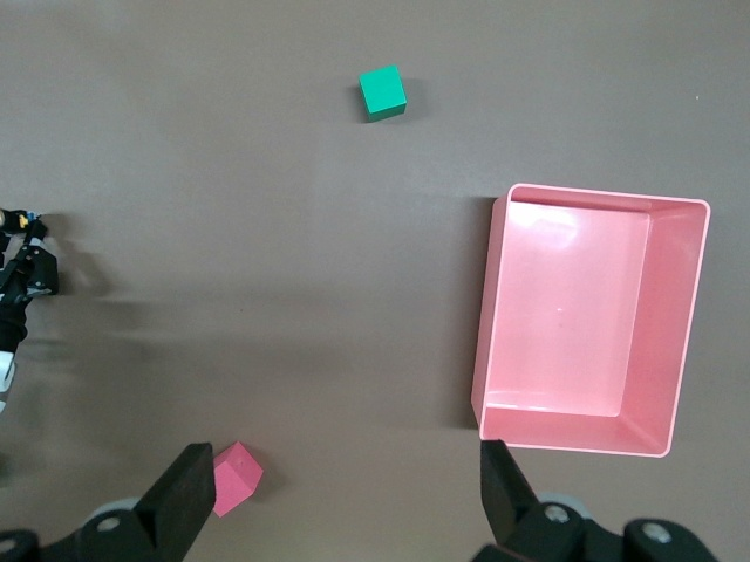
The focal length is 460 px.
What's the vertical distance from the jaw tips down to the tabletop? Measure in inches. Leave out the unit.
18.8

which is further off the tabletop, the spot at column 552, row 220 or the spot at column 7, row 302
spot at column 7, row 302

